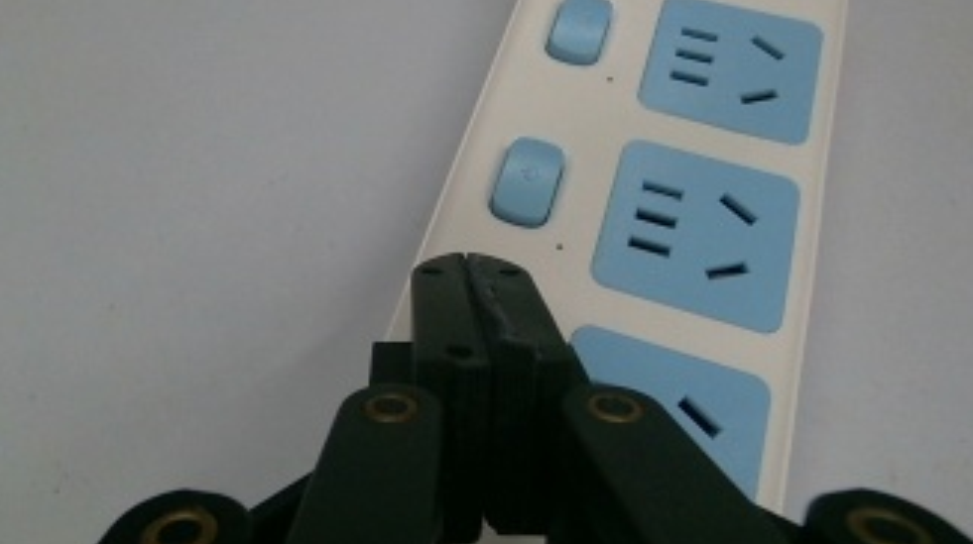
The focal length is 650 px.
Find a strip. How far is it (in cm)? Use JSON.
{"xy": [504, 111], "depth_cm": 13.2}
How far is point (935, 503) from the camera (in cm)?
12.8
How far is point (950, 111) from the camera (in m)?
0.162
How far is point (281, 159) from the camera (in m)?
0.165
